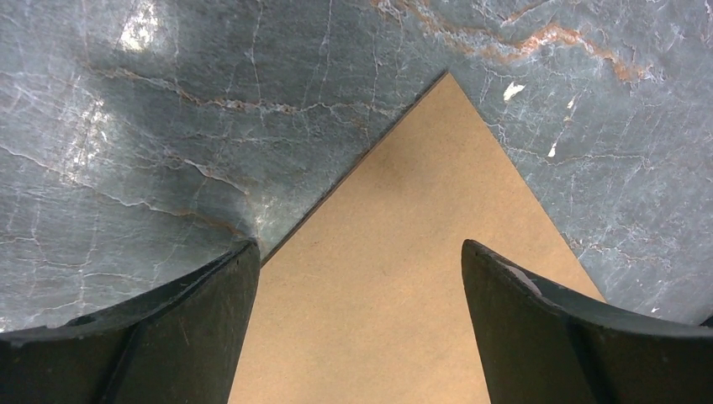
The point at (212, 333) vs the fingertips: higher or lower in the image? In the image, the point at (212, 333) appears lower than the fingertips.
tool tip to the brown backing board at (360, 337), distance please Around 0.077m to the brown backing board at (360, 337).
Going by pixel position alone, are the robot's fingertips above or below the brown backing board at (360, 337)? In the image, the robot's fingertips are above the brown backing board at (360, 337).
